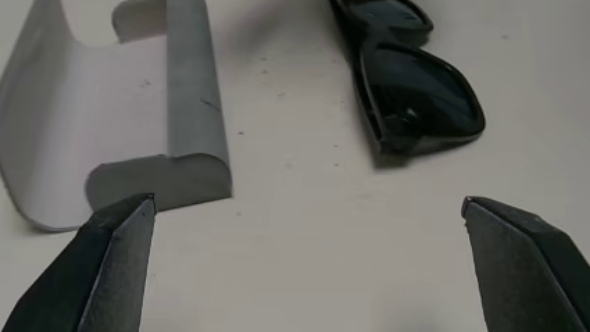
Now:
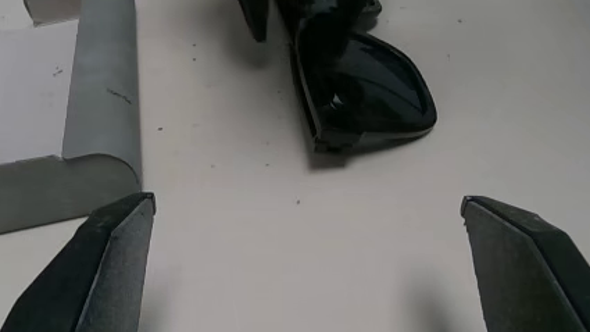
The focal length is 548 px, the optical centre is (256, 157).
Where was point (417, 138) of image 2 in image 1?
[468, 141]
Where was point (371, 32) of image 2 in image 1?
[423, 48]
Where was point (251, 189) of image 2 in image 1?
[325, 184]
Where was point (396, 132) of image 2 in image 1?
[450, 136]
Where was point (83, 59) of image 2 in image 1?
[176, 73]
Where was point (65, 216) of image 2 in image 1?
[168, 205]
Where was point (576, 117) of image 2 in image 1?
out of view
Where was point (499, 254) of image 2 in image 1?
on the gripper
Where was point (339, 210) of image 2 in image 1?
[402, 202]
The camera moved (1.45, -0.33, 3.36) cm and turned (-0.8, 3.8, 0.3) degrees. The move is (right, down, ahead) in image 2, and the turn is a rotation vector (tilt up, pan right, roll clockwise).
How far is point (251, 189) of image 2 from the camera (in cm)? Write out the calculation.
Same point in image 1: (325, 184)
Lens distortion: small
Corrected for the turn = (325, 184) rotated by (0.8, -3.8, -0.3) degrees = (288, 176)
Disparity in x = 288 - 251 = 37 px
Pixels from centre = 288 - 256 = 32 px
Depth = (focal length * move right - pixels from centre * move ahead) / disparity = (548 * 1.45 - 32 * 3.36) / 37 = (794.6 - 107.52) / 37 = 687.08 / 37 = 18.6 cm
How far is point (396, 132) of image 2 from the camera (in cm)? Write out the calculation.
Same point in image 1: (450, 136)
Lens distortion: small
Corrected for the turn = (450, 136) rotated by (0.8, -3.8, -0.3) degrees = (410, 128)
Disparity in x = 410 - 396 = 14 px
Pixels from centre = 410 - 256 = 154 px
Depth = (focal length * move right - pixels from centre * move ahead) / disparity = (548 * 1.45 - 154 * 3.36) / 14 = (794.6 - 517.44) / 14 = 277.16 / 14 = 19.8 cm
